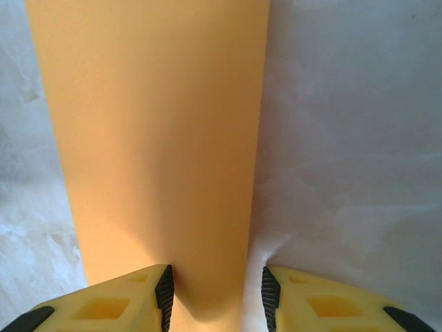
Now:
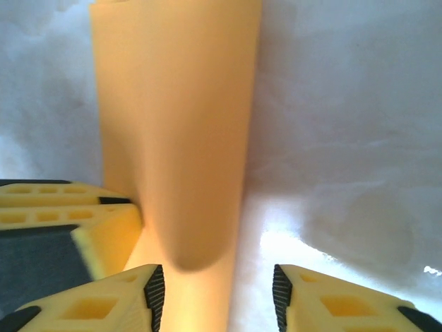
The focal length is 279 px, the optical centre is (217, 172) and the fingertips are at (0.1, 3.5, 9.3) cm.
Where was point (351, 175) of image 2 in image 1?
[389, 196]
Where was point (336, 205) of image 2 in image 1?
[366, 232]
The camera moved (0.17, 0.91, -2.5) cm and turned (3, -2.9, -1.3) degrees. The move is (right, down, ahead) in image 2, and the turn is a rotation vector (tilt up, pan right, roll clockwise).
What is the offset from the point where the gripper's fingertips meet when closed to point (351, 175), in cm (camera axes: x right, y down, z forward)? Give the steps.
In image 1: (389, 196)
Lens distortion: small
Corrected for the turn = (389, 196) rotated by (-3, 2.9, 1.3) degrees = (410, 216)
Shift in x = 410 - 351 = 59 px
Pixels from centre = 410 - 217 = 193 px
Depth = (focal length * move right - pixels from centre * move ahead) / shift = (279 * 0.17 - 193 * (-2.5)) / 59 = (47.43 - (-482.5)) / 59 = 529.93 / 59 = 9.0 cm
Right of the camera = (x - centre x) * depth / focal length = (351 - 217) * 9.0 / 279 = 4.3 cm
Down from the camera = (y - centre y) * depth / focal length = (175 - 172) * 9.0 / 279 = 0.1 cm
Offset = (right, down, depth) - fingertips = (4.3, 0.1, 9.0) - (0.1, 3.5, 9.3) = (4.2, -3.4, -0.3) cm
Is that point where the fingertips would close? no
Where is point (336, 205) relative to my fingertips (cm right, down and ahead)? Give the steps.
In image 1: (366, 232)
Lens distortion: small
Corrected for the turn = (366, 232) rotated by (-3, 2.9, 1.3) degrees = (385, 253)
Shift in x = 385 - 336 = 49 px
Pixels from centre = 385 - 217 = 168 px
Depth = (focal length * move right - pixels from centre * move ahead) / shift = (279 * 0.17 - 168 * (-2.5)) / 49 = (47.43 - (-420)) / 49 = 467.43 / 49 = 9.5 cm
Right of the camera = (x - centre x) * depth / focal length = (336 - 217) * 9.5 / 279 = 4.1 cm
Down from the camera = (y - centre y) * depth / focal length = (205 - 172) * 9.5 / 279 = 1.1 cm
Offset = (right, down, depth) - fingertips = (4.1, 1.1, 9.5) - (0.1, 3.5, 9.3) = (4.0, -2.4, 0.2) cm
Is that point where the fingertips would close? no
